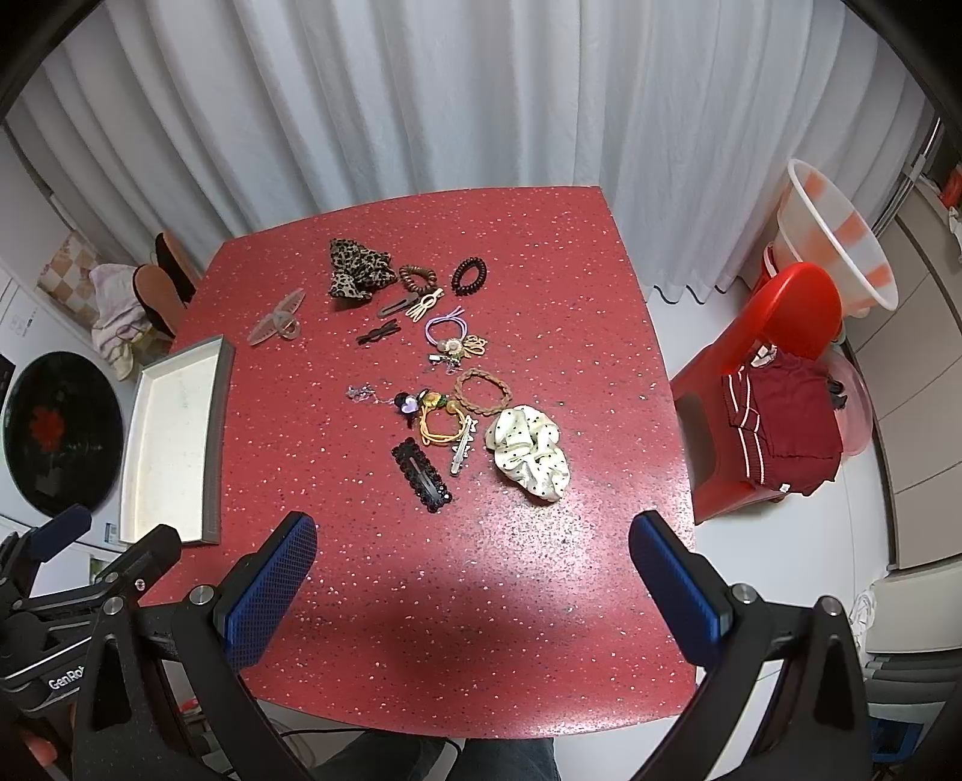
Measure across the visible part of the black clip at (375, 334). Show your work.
Physical size ≈ 5.3 cm
Opposite edges: (358, 343), (397, 324)
Apparent size = √((397 - 358)² + (343 - 324)²) = 43 px
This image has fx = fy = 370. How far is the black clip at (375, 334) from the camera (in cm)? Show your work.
Depth = focal length × physical size / apparent size = 370 × 5.3 / 43 = 45.6 cm
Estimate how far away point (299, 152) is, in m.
0.610
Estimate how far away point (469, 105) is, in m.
0.551
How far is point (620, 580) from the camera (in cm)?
30.4
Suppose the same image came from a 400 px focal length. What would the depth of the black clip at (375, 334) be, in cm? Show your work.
Depth = focal length × physical size / apparent size = 400 × 5.3 / 43 = 49.3 cm
